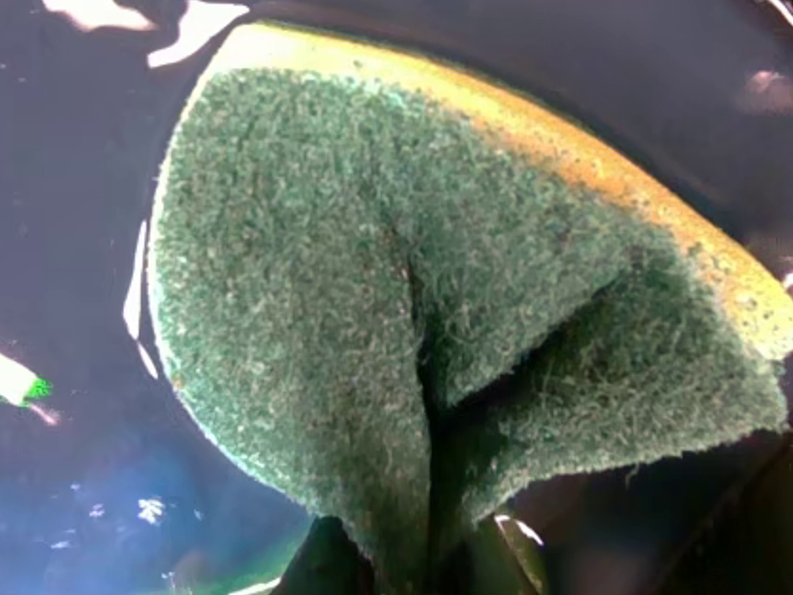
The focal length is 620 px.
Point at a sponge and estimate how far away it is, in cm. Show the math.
Position in the image: (466, 322)
Edge pixels: (179, 124), (618, 465)
Span in pixels = √((618 - 179)² + (465 - 124)²) = 556 px
Actual span ≈ 6.5 cm
Depth = focal length × actual span / span in pixels = 620 × 6.5 / 556 = 7.2 cm
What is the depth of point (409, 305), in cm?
7.3
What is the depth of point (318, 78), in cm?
6.4
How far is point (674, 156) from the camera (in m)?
0.084
